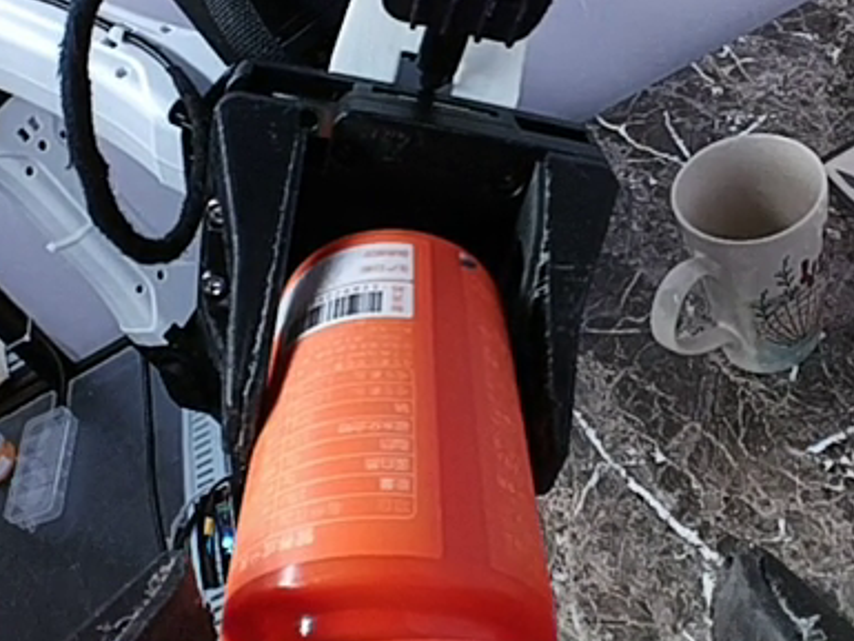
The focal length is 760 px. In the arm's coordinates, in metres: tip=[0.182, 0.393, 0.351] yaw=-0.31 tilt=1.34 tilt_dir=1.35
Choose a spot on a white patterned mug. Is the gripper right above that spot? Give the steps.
White patterned mug: pixel (750, 196)
Where the gripper would land: (463, 595)
Offset right in the picture ≈ 0.103 m
Offset up in the picture ≈ 0.312 m
Picture right, in the arm's axes = (cos(yaw), sin(yaw)) = (cos(-0.31), sin(-0.31)) = (0.952, -0.305)
Picture up, in the arm's axes = (-sin(yaw), cos(yaw)) = (0.305, 0.952)
Move = offset right × picture right + offset up × picture up = 0.103 × (0.952, -0.305) + 0.312 × (0.305, 0.952) = (0.193, 0.266) m
Target = tip + move = (0.182, 0.393) + (0.193, 0.266) = (0.375, 0.659) m
Length of the move = √(0.193² + 0.266²) = 0.329 m
Lined up (within 0.02 m)? 0.329 ≥ 0.02, so no
